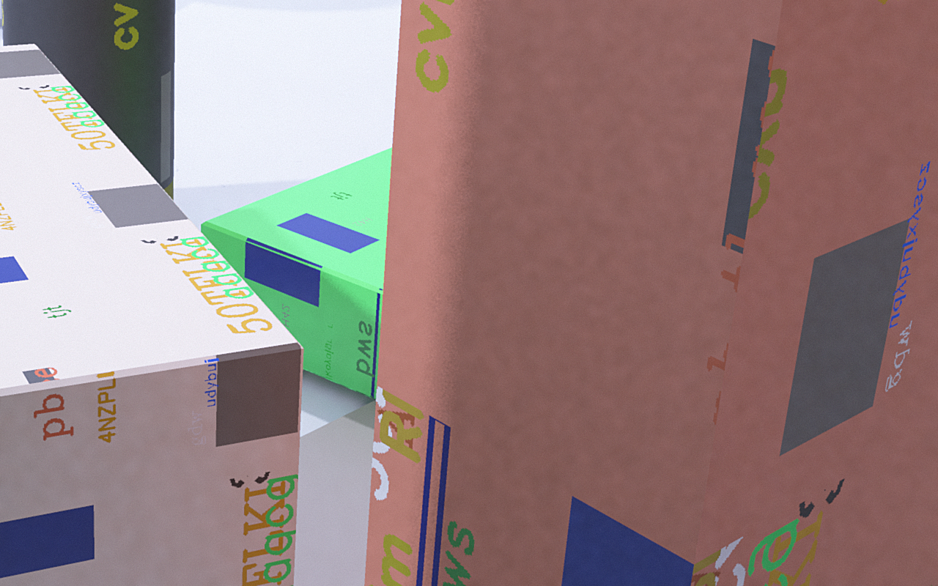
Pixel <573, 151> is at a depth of 20.2 cm.
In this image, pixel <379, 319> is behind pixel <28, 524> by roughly 13.0 cm.
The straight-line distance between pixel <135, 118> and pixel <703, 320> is 28.2 cm.
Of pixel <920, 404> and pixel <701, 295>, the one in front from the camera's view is pixel <701, 295>.
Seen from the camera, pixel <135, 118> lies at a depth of 45.0 cm.
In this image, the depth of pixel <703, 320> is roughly 19.5 cm.
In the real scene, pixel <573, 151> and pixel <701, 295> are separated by 2.3 cm, point to point.
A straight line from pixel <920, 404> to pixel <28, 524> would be 12.8 cm long.
